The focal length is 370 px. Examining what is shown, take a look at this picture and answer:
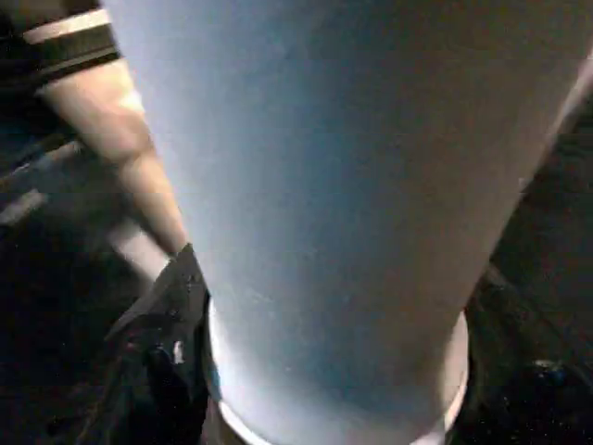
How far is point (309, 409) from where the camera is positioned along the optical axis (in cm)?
7.2

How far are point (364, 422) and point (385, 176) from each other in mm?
53

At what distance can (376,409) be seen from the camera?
0.234 feet

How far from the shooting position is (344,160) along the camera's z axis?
42 millimetres

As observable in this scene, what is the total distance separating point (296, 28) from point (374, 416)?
2.72 inches

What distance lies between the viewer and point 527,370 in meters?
0.06

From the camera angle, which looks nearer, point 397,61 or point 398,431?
point 397,61

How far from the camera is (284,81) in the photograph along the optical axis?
3.7 cm

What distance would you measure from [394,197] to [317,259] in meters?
0.01

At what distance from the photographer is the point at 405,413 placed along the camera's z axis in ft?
0.23

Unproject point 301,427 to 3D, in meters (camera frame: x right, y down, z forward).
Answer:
(0.001, 0.041, 0.073)

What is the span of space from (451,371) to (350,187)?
0.166ft

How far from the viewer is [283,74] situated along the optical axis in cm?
3.7

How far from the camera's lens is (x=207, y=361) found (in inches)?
2.95

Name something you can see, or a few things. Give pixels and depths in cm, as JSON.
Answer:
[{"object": "upright leg", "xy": [334, 186], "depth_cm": 4.4}]

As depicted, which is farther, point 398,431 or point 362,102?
point 398,431

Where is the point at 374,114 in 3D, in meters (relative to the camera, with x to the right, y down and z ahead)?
(0.008, -0.012, 0.039)
